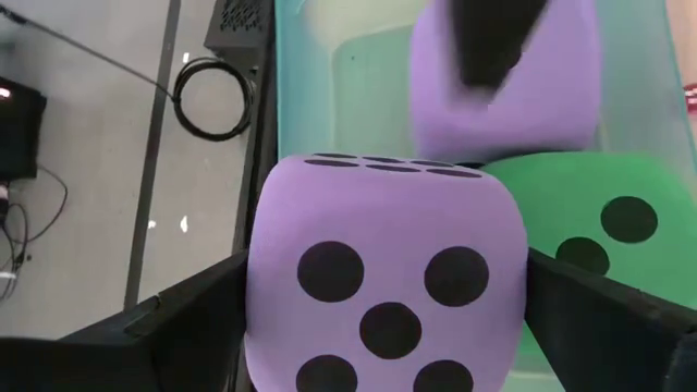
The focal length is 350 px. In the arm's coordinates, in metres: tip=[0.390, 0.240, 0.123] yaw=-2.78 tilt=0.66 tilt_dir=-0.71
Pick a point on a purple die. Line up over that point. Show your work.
Purple die: pixel (388, 250)
Where the gripper would land: (384, 261)
Gap right in the image ~ 0.007 m
Gap up in the image ~ 0.001 m
Image right, in the arm's axes = (cos(yaw), sin(yaw)) = (cos(-2.78), sin(-2.78)) = (-0.935, -0.354)
Image up, in the arm's axes = (-sin(yaw), cos(yaw)) = (0.354, -0.935)
Move = gap right * image right + gap up * image up = 0.007 * (-0.935, -0.354) + 0.001 * (0.354, -0.935) = (-0.006, -0.003) m
Target = tip + move = (0.390, 0.240) + (-0.006, -0.003) = (0.384, 0.237) m
Distance to move = sqrt((-0.006)**2 + (-0.003)**2) = 0.007 m
Lined up to begin with (within 0.02 m)? 0.007 < 0.02, so yes
